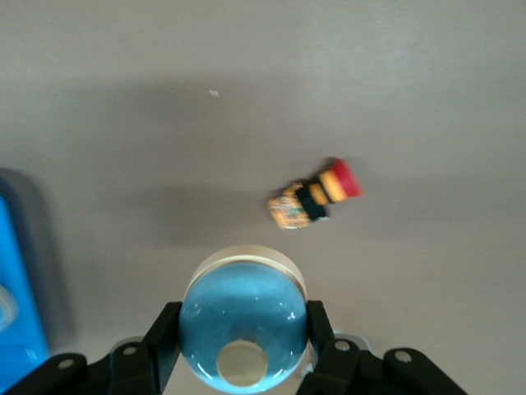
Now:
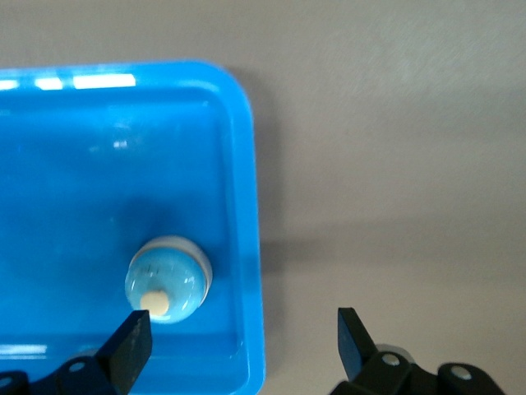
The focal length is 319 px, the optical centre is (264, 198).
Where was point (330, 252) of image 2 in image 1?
[101, 291]
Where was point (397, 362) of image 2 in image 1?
on the gripper
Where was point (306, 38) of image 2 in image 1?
[54, 153]
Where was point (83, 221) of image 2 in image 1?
out of view
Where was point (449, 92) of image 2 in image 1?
[160, 192]
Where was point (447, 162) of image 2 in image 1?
[168, 236]
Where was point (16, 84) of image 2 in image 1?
out of view
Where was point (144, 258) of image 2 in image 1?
out of view
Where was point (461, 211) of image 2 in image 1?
[186, 268]
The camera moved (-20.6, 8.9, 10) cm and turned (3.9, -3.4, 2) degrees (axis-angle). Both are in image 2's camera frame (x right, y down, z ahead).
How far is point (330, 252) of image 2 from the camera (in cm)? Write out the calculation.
Same point in image 1: (101, 291)
Lens distortion: small
Without the rotation = (101, 291) rotated by (-3.9, 3.4, -2) degrees = (124, 317)
Shift in x = 124 - 330 = -206 px
Pixels from centre = 124 - 264 = -140 px
Depth = (focal length · move right - pixels from centre · move ahead) / shift = (319 · (-20.6) - (-140) · 10) / (-206) = (-6571.4 - (-1400)) / (-206) = -5171.4 / (-206) = 25.1 cm
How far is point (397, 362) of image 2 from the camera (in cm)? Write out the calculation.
Same point in image 1: it moves with the camera, so can't triangulate
Depth ≈ 10.2 cm
